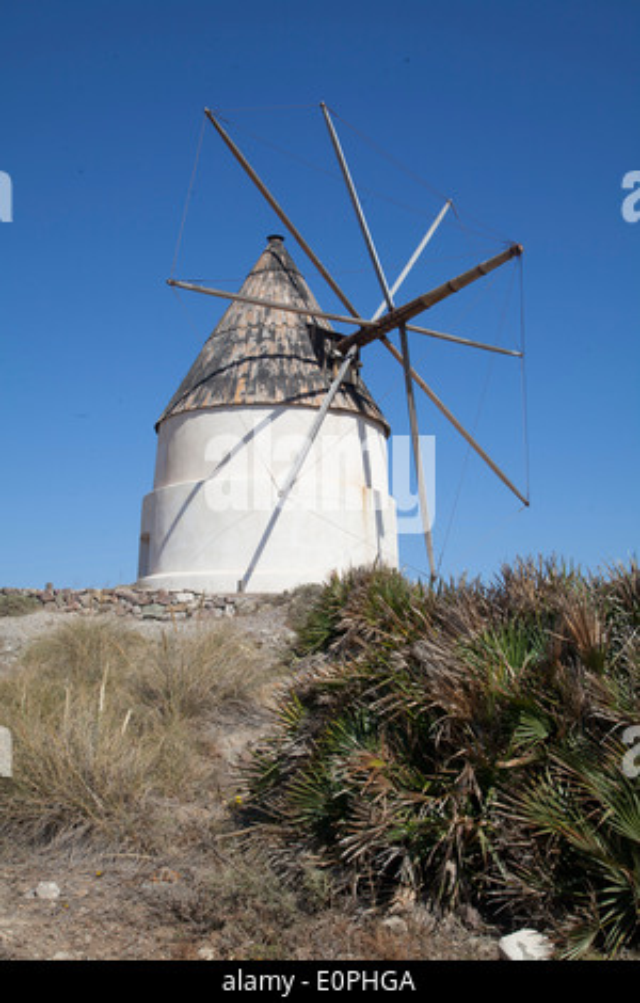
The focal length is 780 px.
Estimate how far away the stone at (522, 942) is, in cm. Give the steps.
Edges: (498, 945), (552, 945)
Actual span: about 25.0 cm
Span in pixels = 552 - 498 = 54 px
Depth = focal length * actual span / span in pixels = 780 * 25.0 / 54 = 361.1 cm
